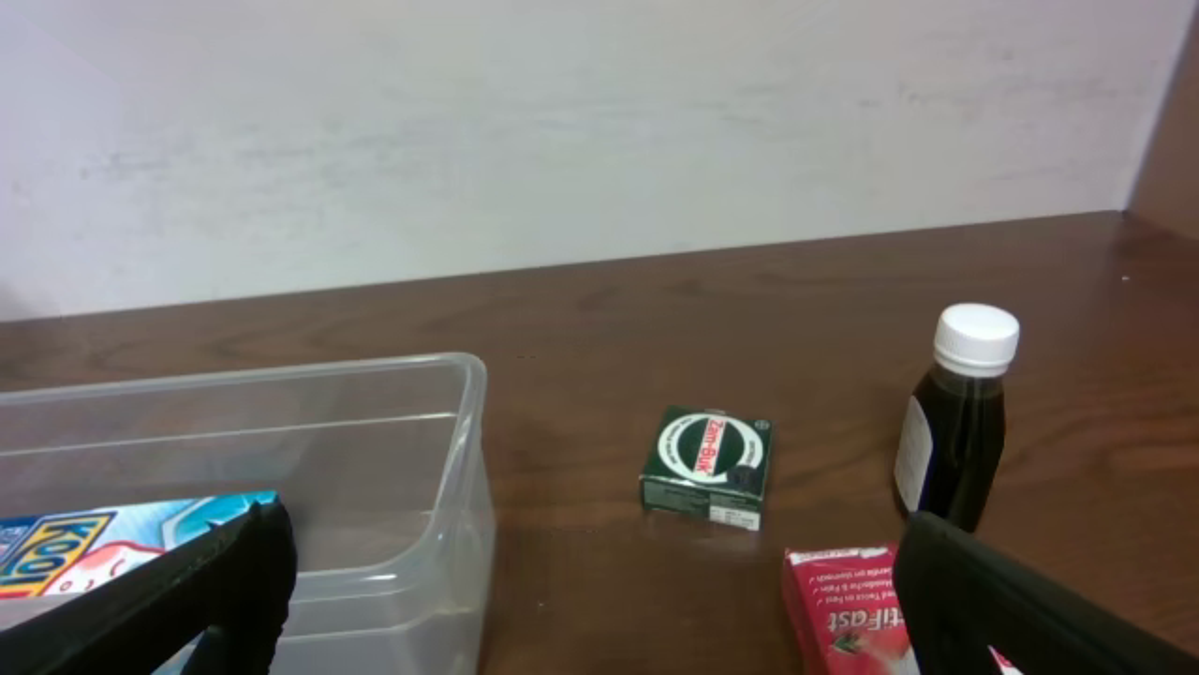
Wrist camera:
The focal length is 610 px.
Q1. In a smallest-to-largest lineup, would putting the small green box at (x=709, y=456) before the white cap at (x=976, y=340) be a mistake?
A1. yes

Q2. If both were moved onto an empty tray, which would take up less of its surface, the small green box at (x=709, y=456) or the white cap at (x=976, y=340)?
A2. the white cap

